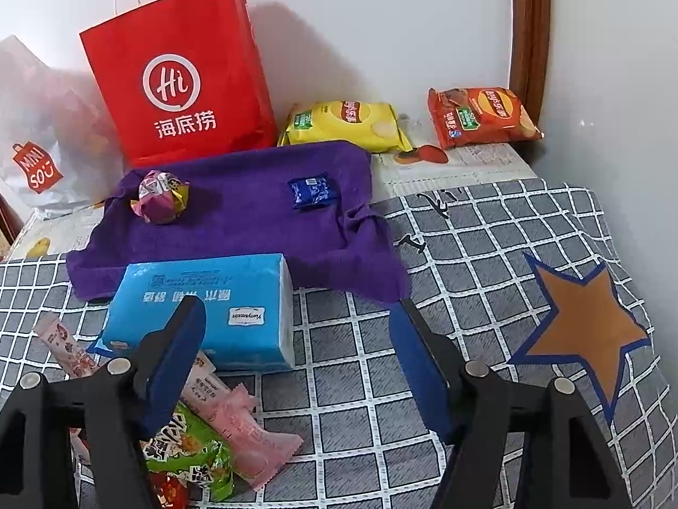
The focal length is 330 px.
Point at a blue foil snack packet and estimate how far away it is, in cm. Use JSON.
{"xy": [315, 190], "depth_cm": 37.6}
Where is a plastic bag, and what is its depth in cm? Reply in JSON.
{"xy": [46, 133], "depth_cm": 36.3}
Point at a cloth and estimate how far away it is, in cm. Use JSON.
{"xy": [238, 209], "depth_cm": 39.9}
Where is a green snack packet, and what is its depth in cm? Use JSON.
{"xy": [185, 449], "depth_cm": 15.0}
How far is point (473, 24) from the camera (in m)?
0.43
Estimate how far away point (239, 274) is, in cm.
25.1
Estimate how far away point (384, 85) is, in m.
0.51
